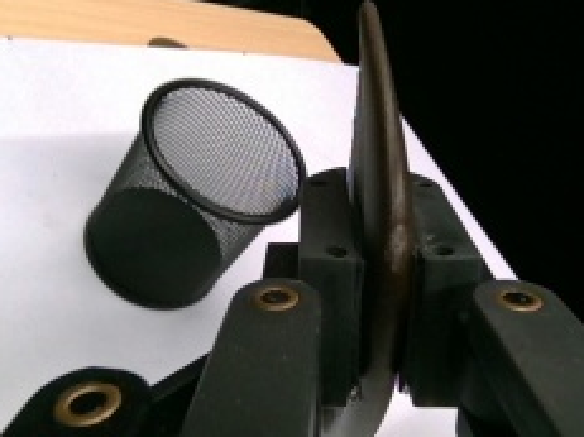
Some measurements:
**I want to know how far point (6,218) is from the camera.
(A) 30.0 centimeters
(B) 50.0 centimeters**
A

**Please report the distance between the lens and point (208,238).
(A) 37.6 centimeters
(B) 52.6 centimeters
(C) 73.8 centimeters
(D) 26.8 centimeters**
D

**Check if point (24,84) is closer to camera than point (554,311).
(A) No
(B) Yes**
A

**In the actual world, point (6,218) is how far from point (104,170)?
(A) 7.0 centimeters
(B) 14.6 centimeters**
A

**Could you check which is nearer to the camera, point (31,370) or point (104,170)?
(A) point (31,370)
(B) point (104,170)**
A

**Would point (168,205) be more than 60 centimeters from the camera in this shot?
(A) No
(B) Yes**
A

